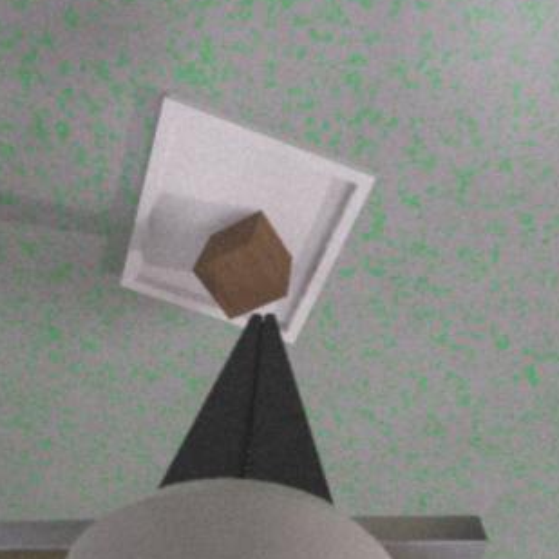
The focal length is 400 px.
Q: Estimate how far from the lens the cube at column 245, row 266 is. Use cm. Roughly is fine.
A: About 19 cm.
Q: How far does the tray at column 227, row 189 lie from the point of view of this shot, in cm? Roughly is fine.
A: That's 20 cm.
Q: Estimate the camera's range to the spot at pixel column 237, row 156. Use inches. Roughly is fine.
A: About 7 in.
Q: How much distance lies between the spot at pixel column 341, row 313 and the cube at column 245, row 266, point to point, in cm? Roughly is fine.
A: Looks like 8 cm.
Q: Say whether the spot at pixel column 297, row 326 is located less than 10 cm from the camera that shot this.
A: no
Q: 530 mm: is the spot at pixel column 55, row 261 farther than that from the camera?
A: no
